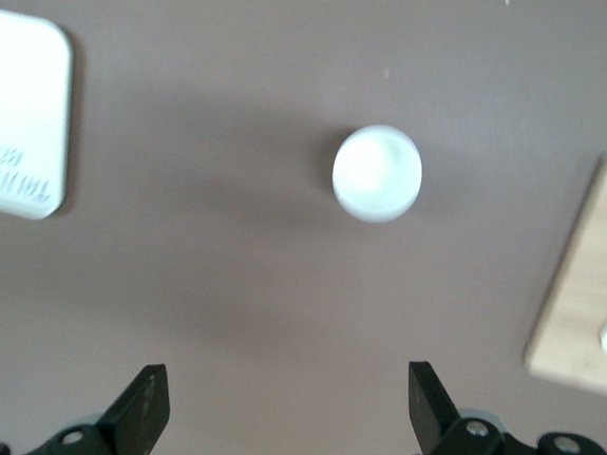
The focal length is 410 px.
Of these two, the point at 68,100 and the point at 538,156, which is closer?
the point at 538,156

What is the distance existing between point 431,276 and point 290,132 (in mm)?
218

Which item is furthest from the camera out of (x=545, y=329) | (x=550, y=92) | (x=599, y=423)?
(x=599, y=423)

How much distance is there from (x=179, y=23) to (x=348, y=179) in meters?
0.252

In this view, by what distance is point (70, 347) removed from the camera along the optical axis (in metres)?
0.545

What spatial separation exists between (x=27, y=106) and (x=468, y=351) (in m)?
0.576

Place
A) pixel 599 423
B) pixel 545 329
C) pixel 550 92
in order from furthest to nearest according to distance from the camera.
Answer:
pixel 599 423 > pixel 545 329 > pixel 550 92

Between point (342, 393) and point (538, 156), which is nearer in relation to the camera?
point (538, 156)

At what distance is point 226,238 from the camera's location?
0.474m

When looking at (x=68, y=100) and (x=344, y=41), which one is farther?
(x=68, y=100)

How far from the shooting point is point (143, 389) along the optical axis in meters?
0.131

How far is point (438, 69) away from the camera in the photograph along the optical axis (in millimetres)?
396

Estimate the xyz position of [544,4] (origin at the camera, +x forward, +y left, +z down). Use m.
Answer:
(0.368, -0.224, -0.208)

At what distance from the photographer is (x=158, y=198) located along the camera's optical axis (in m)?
0.476

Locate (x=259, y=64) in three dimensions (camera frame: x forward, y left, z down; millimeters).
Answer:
(423, 46, -169)

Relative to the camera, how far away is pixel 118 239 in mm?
496

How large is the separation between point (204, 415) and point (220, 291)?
17.6 cm

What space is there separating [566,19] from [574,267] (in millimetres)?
240

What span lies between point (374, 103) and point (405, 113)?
0.110ft

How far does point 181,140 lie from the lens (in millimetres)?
456

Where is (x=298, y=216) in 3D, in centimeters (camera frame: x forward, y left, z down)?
(45.4, 0.6, -1.2)

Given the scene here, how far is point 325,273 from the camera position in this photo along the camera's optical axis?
46.4 centimetres

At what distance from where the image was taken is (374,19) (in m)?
0.395
